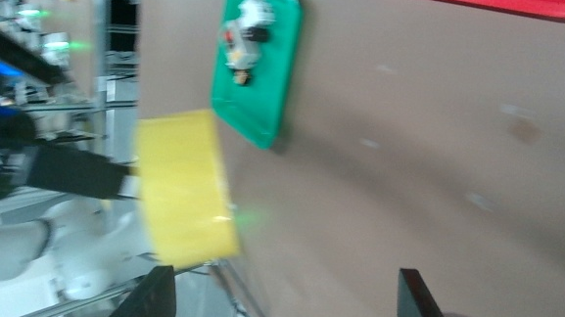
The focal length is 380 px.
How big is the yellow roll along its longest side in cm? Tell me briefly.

Physically, the yellow roll is about 10.8cm in length.

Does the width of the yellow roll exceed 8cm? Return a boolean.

False

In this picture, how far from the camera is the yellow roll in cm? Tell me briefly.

From the lens, the yellow roll is about 25.7cm away.

